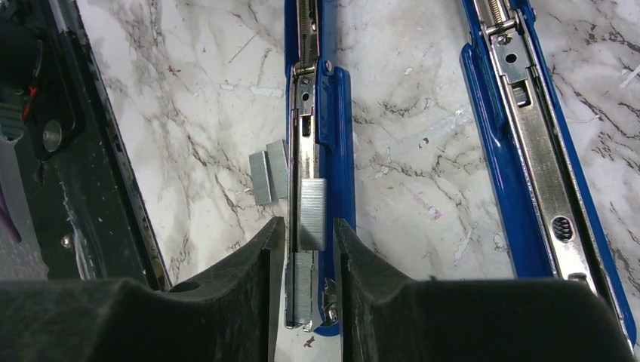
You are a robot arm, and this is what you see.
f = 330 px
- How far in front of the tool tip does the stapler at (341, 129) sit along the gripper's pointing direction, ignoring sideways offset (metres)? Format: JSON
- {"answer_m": 0.057}
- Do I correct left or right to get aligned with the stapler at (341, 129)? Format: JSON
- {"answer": "right"}
